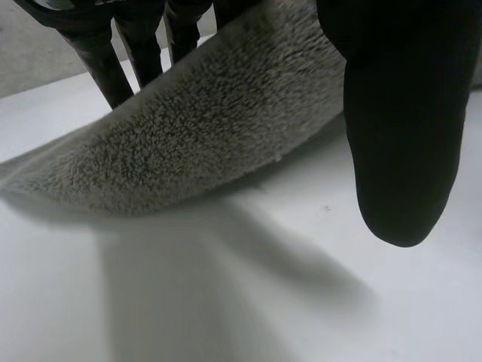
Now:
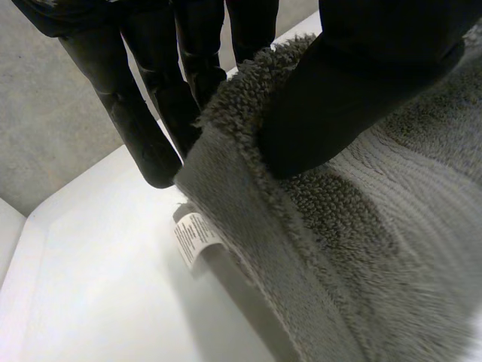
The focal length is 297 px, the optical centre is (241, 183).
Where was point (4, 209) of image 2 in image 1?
out of view
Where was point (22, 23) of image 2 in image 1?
out of view
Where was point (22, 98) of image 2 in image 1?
out of view
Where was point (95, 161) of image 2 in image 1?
out of view
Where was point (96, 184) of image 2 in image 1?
out of view
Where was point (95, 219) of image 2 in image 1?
out of view
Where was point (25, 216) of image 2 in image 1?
out of view
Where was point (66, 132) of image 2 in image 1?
out of view
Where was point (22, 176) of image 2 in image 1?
out of view
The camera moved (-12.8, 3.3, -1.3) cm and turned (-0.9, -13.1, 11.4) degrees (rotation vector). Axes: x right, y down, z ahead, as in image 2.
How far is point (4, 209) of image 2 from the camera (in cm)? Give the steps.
Match in image 1: out of view, so can't triangulate
Estimated depth ≈ 53.5 cm
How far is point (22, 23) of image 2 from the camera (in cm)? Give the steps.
Match in image 1: out of view, so can't triangulate
Estimated depth ≈ 49.0 cm
